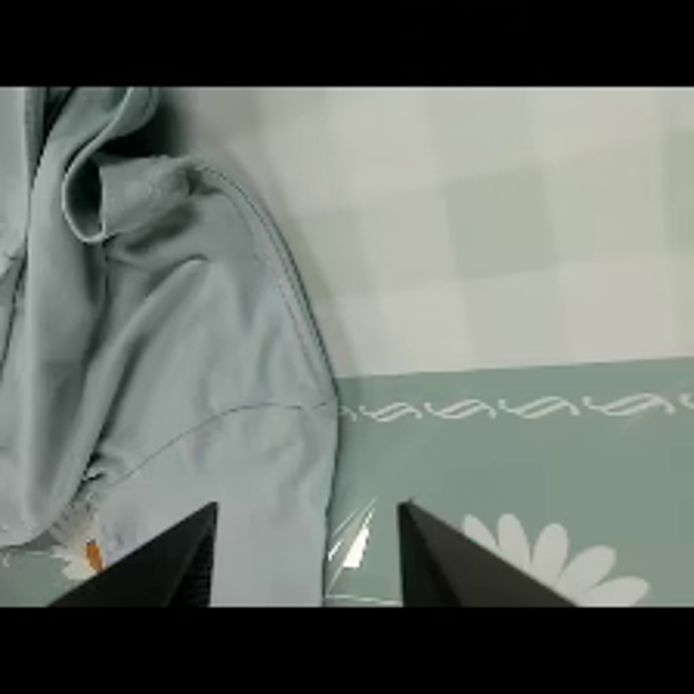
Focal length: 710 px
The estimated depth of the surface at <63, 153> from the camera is 37.5 centimeters.
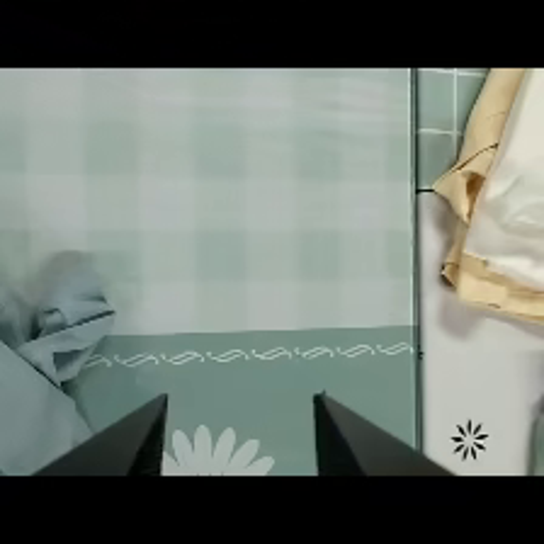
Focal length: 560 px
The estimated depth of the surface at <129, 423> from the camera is 16.4 centimeters.
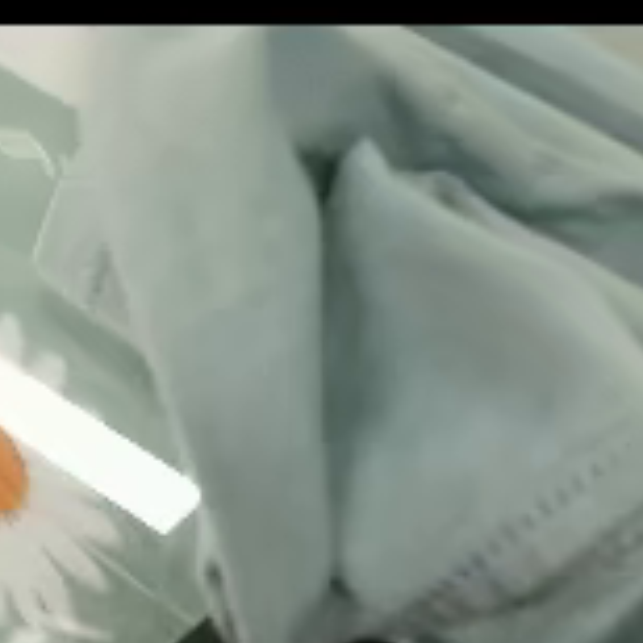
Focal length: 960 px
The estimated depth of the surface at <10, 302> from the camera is 33.6 centimeters.
